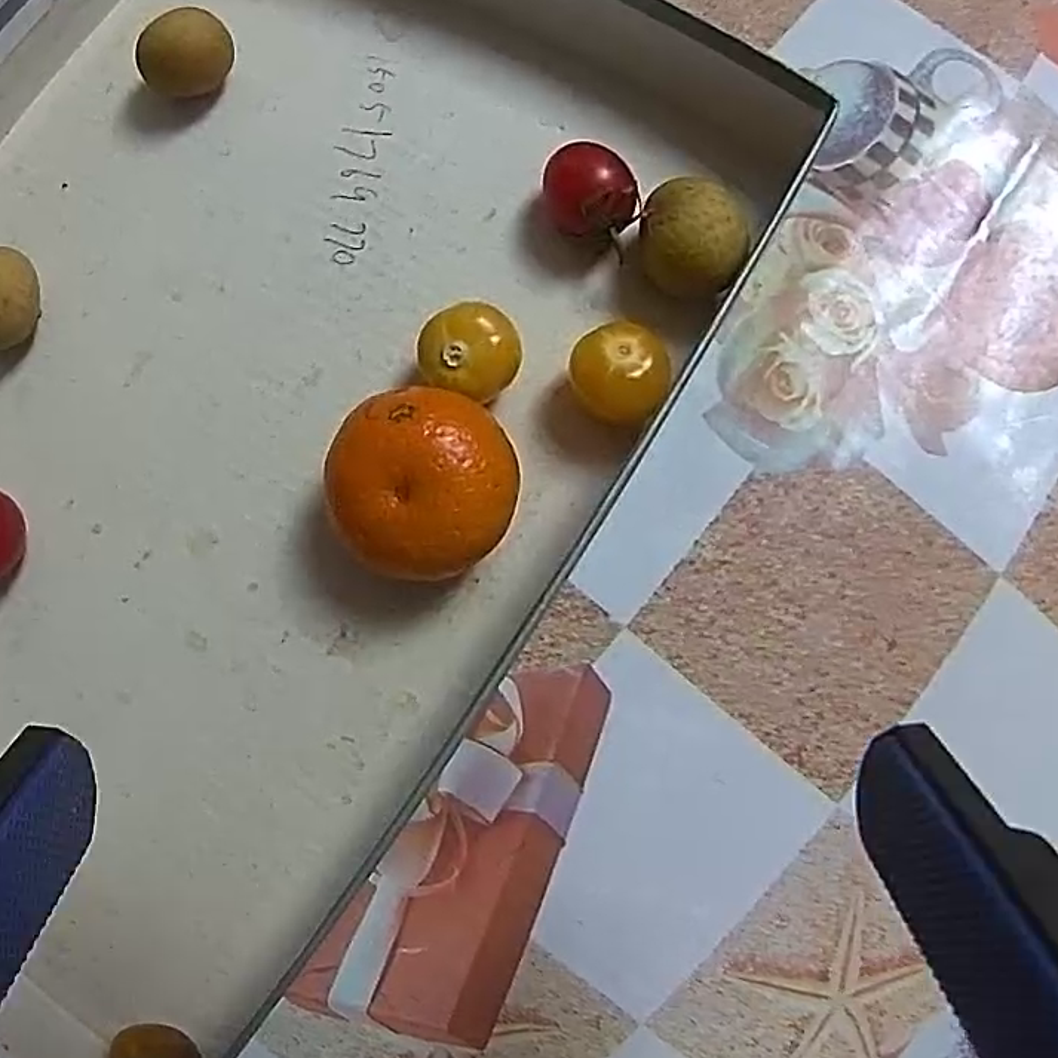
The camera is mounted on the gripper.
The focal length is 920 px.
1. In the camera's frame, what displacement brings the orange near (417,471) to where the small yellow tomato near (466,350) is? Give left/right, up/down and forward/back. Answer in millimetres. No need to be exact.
9 mm right / 25 mm up / 17 mm forward
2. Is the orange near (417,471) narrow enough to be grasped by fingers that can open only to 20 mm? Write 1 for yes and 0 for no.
0
